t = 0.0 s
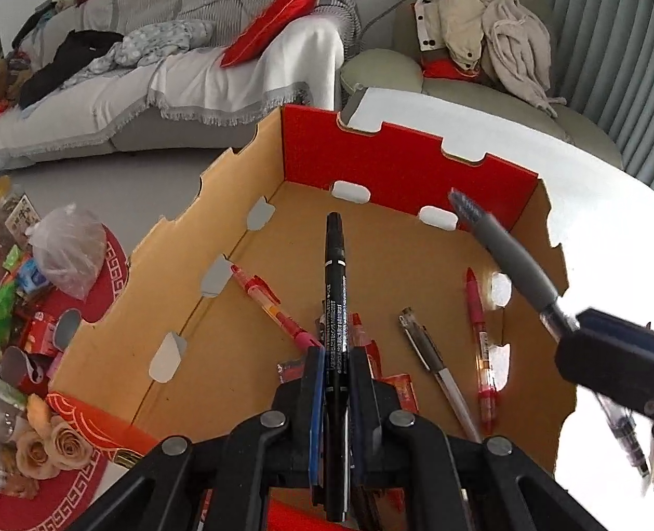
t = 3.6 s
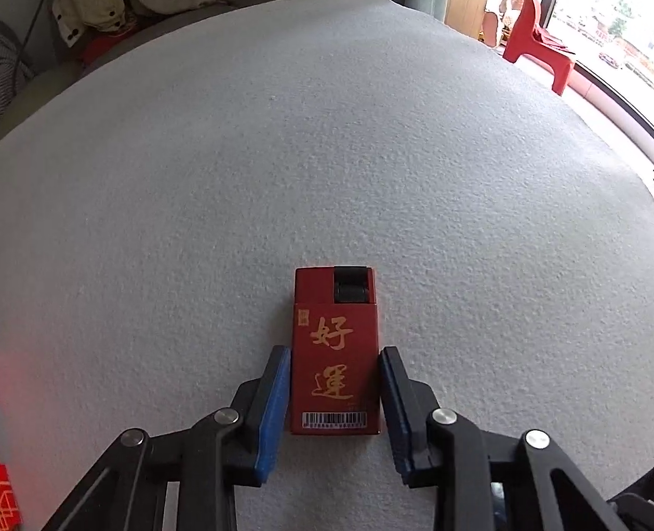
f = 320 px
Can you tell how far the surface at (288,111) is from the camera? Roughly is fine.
205 mm

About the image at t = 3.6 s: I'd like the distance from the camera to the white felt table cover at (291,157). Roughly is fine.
182 mm

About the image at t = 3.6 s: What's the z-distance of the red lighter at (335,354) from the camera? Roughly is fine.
114 mm

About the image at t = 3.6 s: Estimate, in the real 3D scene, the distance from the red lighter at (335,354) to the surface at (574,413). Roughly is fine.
124 mm

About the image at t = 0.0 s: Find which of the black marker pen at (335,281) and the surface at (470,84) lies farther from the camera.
the surface at (470,84)

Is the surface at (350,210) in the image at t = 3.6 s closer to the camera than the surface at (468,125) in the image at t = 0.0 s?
yes

